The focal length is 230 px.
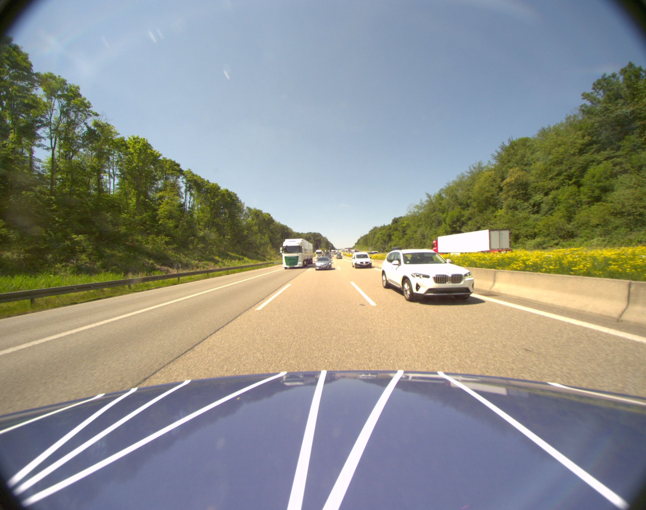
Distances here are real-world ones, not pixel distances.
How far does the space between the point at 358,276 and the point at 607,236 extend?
34.2 metres

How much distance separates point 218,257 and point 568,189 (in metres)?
67.4

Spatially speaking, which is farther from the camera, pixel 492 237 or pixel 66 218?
pixel 66 218

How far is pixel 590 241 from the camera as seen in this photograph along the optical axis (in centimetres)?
2955

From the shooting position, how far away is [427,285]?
7.84 metres

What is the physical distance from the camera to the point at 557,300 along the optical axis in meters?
5.81

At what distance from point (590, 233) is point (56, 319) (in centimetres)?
5060

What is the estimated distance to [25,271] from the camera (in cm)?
1919

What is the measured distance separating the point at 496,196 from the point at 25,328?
75.9 metres

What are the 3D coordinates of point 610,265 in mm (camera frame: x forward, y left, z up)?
(5383, -6784, -198)

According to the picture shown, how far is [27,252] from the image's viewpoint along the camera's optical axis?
22.4m

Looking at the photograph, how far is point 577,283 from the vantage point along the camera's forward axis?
5.38 metres

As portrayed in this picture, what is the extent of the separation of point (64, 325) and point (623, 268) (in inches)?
562

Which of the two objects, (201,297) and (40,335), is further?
(201,297)

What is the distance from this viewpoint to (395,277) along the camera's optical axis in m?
8.28

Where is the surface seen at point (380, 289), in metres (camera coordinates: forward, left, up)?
(10.53, -2.63, -1.47)

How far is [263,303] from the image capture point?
832 cm

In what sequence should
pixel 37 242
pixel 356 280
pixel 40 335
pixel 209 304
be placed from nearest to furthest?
pixel 40 335
pixel 209 304
pixel 356 280
pixel 37 242

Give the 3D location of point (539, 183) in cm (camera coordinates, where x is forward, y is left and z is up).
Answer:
(4123, -3911, 1349)

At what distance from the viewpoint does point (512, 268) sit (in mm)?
7952

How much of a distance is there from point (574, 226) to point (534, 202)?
1437 centimetres

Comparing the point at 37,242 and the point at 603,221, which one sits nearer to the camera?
the point at 37,242

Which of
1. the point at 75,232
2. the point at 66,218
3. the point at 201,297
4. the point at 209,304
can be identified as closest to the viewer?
the point at 209,304
